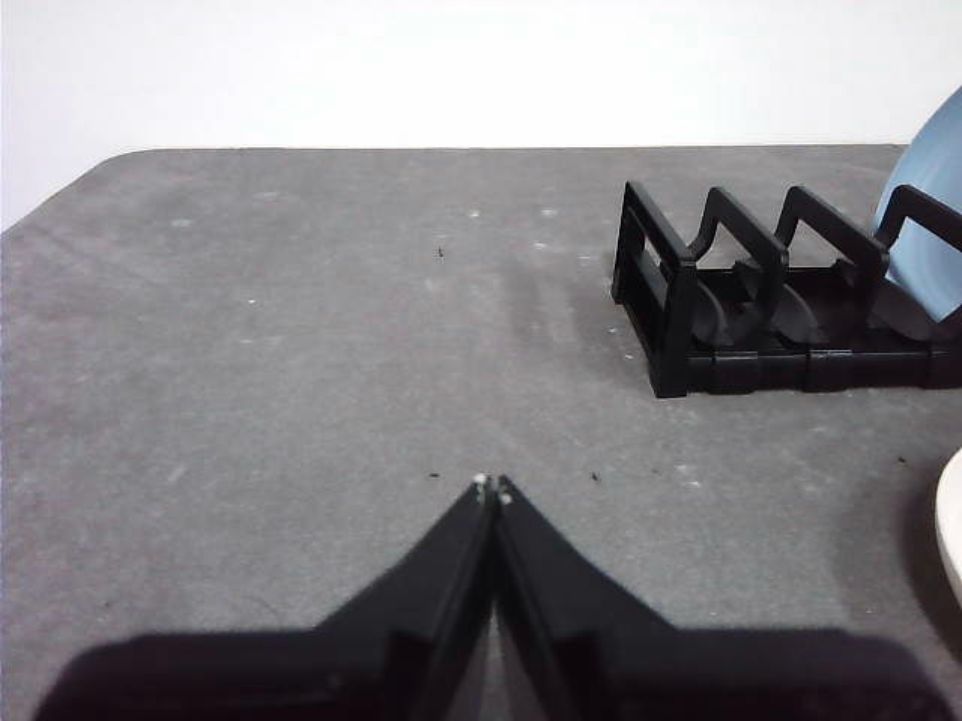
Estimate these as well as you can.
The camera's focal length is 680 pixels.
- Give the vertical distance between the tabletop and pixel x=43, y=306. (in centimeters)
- Approximately 0.0 cm.
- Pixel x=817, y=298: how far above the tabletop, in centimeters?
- Approximately 1.6 cm.
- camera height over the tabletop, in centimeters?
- Approximately 21.4 cm.
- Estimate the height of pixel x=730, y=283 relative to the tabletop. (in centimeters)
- Approximately 1.6 cm.
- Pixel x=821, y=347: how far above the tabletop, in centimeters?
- Approximately 2.3 cm.
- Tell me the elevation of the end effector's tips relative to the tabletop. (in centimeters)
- Approximately 11.8 cm.
